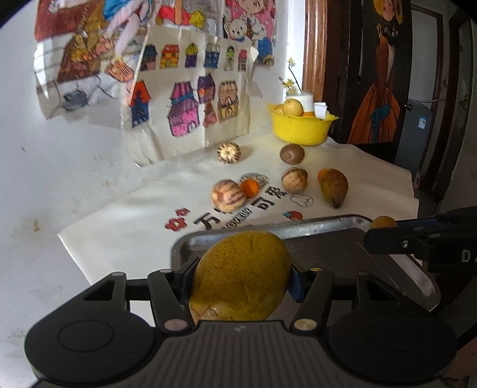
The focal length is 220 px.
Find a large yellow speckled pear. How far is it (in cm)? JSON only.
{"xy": [241, 276], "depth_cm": 10.3}
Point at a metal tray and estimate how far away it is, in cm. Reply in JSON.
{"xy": [342, 251], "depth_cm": 27.9}
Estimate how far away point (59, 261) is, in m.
0.250
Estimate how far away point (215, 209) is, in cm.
34.9
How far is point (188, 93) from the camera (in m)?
0.395
